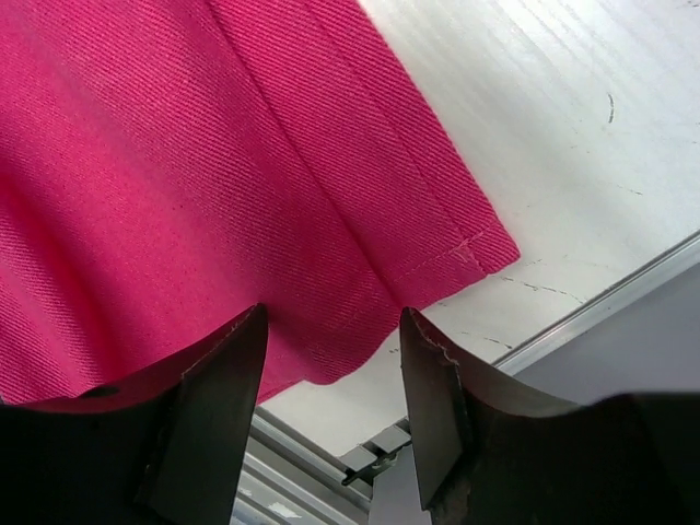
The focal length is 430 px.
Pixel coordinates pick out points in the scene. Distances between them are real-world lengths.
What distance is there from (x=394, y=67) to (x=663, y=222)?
101 millimetres

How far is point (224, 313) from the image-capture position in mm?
177

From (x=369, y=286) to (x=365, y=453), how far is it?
0.141 metres

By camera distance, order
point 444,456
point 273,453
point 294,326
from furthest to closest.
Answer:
point 273,453, point 294,326, point 444,456

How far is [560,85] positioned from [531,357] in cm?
12.5

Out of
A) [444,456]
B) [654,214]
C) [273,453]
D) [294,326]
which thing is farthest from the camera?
[273,453]

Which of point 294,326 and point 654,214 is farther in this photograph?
point 294,326

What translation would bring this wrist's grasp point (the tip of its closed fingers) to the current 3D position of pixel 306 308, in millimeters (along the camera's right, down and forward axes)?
(-11, -1, 17)

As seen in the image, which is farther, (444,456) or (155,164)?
(155,164)

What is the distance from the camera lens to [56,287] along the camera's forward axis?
0.163 meters

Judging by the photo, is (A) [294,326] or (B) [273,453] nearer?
(A) [294,326]

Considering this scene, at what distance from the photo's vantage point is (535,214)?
0.146 m

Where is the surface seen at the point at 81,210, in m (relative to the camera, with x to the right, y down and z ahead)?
(-0.107, -0.023, 0.169)

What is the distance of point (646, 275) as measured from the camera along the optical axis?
0.164m

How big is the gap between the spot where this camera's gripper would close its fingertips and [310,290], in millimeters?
19

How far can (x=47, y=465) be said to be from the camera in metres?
0.047

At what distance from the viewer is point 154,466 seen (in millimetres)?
64

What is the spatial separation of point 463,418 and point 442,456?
0.060 feet

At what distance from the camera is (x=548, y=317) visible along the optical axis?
0.545 feet

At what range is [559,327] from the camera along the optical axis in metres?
0.188

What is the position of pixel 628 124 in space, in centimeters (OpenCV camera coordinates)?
(8.3, -4.3, 12.7)

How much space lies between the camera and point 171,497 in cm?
7.3

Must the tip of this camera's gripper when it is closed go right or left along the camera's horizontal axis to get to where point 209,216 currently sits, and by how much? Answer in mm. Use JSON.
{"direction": "left", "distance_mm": 44}

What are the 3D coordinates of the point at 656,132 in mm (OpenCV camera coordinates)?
(92, -41, 127)

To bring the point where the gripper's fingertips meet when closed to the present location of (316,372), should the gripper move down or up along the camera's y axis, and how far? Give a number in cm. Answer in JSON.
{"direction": "down", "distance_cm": 2.7}

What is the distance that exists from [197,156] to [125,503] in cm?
11.1

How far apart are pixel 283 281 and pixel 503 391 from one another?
0.333 ft
